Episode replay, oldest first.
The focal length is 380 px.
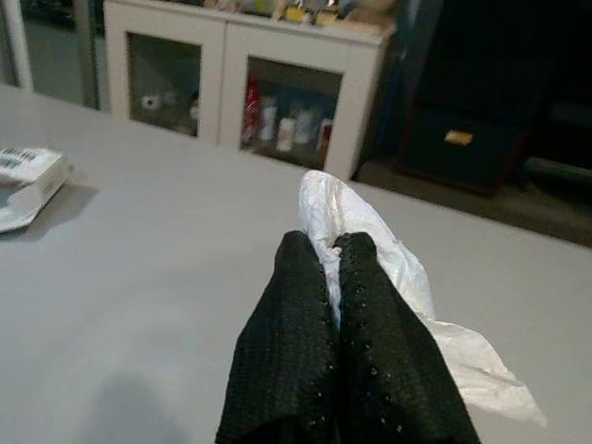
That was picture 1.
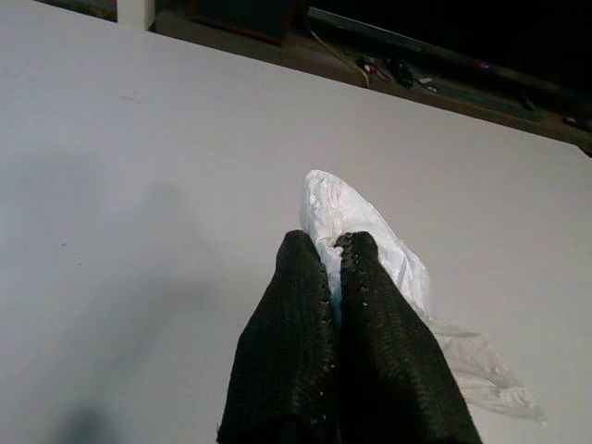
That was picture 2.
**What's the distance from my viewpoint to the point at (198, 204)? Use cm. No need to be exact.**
28

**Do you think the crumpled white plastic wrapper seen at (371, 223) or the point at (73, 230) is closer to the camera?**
crumpled white plastic wrapper seen at (371, 223)

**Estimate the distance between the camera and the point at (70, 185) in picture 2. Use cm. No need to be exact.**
26

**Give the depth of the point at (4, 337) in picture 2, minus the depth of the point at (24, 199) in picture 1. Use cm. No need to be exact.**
-10

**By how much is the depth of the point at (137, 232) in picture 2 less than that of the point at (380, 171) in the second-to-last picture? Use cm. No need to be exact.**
63

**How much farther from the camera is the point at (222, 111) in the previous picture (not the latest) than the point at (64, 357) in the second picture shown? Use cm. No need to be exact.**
75

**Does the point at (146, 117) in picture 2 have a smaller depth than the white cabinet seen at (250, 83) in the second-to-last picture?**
Yep

